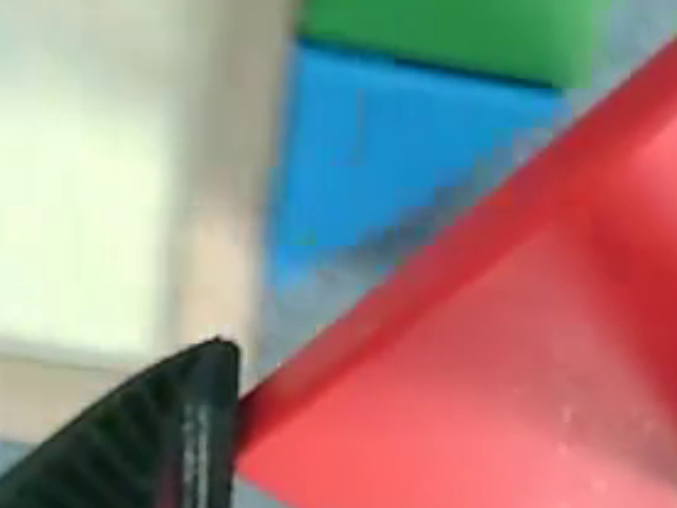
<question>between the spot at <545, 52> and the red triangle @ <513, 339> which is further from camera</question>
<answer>the spot at <545, 52></answer>
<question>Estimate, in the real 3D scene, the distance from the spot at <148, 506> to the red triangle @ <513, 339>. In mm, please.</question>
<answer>approximately 37 mm</answer>
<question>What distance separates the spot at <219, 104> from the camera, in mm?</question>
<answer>approximately 136 mm</answer>
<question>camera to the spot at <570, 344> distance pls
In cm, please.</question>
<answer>approximately 10.6 cm</answer>
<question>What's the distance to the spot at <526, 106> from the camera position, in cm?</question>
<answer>approximately 13.5 cm</answer>
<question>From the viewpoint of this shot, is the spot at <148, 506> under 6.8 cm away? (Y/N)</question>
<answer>N</answer>
